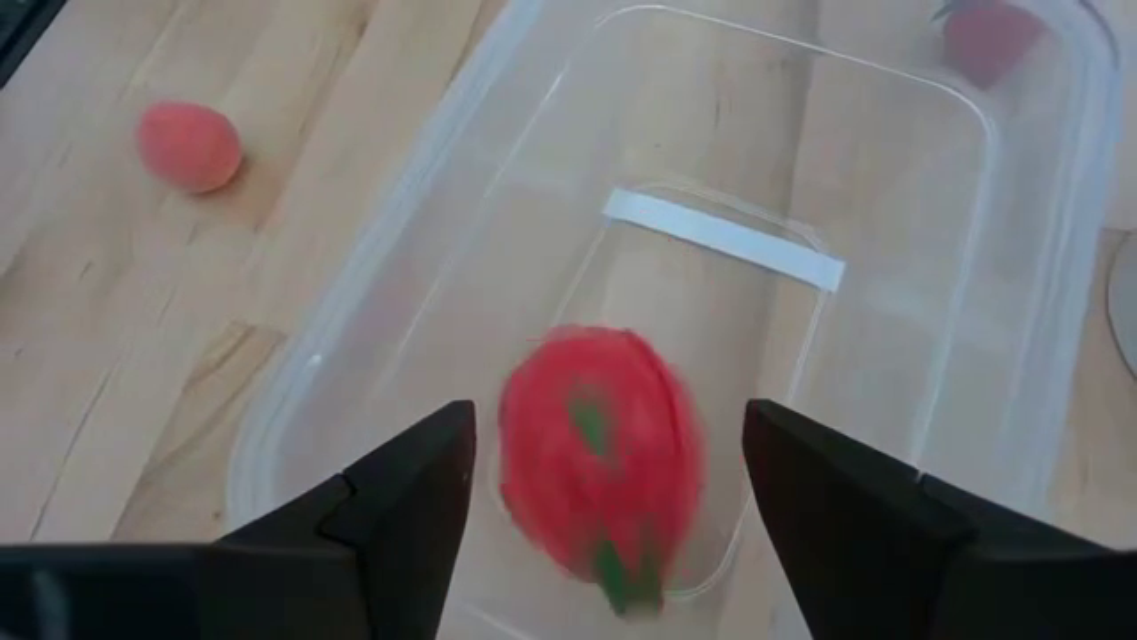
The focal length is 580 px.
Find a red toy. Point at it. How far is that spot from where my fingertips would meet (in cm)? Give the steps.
Where the fingertips would meet: pixel (623, 423), depth ≈ 10.9 cm
Red toy: pixel (187, 139), depth ≈ 20.4 cm
Forward = object depth - fingertip depth = 20.4 - 10.9 = 9.5 cm
Right of the fingertips ≈ -14.6 cm
Down from the fingertips ≈ -8.5 cm
Total distance = sqrt(forward^2 + right^2 + down^2) = sqrt(9.5^2 + (-14.6)^2 + (-8.5)^2) = 19.4 cm
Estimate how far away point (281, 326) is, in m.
0.199
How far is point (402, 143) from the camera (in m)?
0.222
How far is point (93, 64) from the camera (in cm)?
24.8
